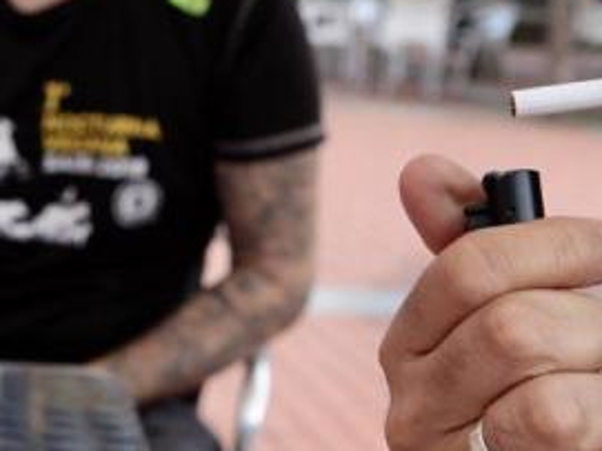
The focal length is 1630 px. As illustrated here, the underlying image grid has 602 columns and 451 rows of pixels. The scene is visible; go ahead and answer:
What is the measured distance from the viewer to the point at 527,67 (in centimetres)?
1964

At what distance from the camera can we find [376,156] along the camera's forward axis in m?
12.1

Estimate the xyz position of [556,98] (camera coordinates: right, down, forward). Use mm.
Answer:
(162, -80, 1061)

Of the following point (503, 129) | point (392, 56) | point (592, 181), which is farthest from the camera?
point (392, 56)

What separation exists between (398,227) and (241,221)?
20.1 ft

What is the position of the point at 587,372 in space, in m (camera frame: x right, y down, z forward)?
(0.19, 0.10, 1.08)

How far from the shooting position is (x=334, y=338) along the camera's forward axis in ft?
20.7

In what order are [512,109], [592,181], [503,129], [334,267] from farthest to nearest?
[503,129] → [592,181] → [334,267] → [512,109]

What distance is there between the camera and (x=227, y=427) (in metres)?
5.01

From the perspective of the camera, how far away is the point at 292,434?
511 centimetres

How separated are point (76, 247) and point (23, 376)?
0.46 metres

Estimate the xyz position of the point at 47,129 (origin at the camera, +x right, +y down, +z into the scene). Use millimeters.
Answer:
(-410, -155, 2626)

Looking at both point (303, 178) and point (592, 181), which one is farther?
point (592, 181)

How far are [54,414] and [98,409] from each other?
63mm

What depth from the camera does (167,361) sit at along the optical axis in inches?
102

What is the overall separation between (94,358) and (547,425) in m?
1.65

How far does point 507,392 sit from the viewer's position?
108 cm

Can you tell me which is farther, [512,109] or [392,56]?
[392,56]

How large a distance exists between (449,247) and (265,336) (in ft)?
5.42

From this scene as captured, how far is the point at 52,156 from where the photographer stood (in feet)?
8.56

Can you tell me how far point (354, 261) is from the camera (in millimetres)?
7847

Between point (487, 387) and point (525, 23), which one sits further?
point (525, 23)

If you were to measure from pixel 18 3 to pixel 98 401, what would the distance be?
2.89 ft
